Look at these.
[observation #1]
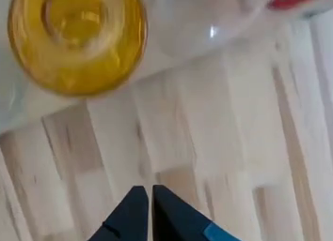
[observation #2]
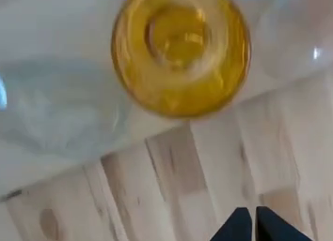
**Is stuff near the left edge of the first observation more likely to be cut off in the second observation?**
no

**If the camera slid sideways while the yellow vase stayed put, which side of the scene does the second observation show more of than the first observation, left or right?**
left

